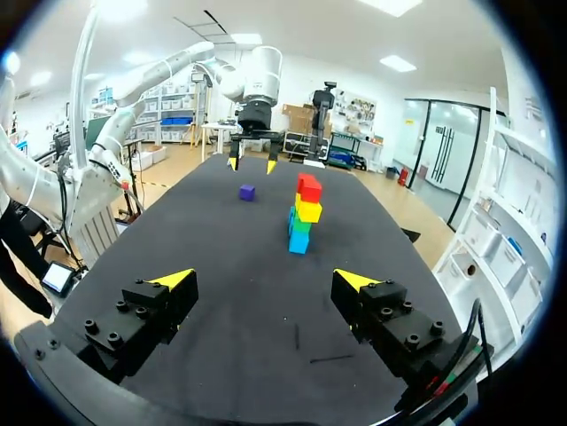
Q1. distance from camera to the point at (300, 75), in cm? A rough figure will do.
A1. 362 centimetres.

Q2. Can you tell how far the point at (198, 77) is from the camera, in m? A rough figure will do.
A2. 3.16 metres.

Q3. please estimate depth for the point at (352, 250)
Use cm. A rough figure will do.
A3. 35 centimetres.

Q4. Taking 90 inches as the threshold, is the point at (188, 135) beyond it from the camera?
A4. Yes.

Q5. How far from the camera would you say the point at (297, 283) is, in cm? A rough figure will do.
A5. 27 centimetres.

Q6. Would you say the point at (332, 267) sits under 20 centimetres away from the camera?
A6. No.

